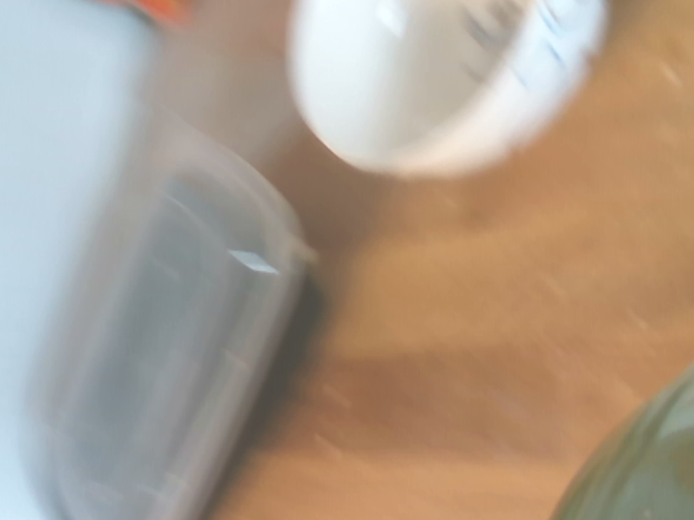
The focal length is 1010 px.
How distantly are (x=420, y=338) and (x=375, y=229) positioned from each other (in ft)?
0.207

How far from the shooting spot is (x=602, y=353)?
0.385 m

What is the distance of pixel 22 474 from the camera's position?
66.6cm

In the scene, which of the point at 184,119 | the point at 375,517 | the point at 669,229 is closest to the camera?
the point at 669,229

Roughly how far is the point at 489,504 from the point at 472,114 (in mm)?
157

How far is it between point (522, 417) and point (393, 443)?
0.235 feet

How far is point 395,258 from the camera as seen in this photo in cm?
47.4

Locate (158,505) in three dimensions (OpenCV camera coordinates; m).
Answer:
(-0.092, 0.120, 0.496)

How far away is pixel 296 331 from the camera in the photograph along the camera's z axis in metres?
0.516

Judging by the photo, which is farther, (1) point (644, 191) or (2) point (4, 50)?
(2) point (4, 50)

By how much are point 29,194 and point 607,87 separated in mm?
432

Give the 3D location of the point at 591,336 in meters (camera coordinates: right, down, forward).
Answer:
(0.092, 0.029, 0.389)

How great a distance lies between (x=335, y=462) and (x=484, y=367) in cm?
9.9

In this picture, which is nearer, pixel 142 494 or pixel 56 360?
pixel 142 494

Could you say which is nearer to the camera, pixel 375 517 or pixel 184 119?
pixel 375 517

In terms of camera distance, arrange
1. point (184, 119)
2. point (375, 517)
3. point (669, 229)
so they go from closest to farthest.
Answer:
point (669, 229)
point (375, 517)
point (184, 119)

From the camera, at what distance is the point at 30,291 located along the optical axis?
2.243 ft

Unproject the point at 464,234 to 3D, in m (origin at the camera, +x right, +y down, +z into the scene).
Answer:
(0.051, -0.011, 0.445)

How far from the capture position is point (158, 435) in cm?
50.7

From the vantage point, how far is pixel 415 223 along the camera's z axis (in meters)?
0.469

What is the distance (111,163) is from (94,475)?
0.837ft

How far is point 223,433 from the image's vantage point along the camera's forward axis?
1.545 ft

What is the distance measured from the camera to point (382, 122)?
0.431m
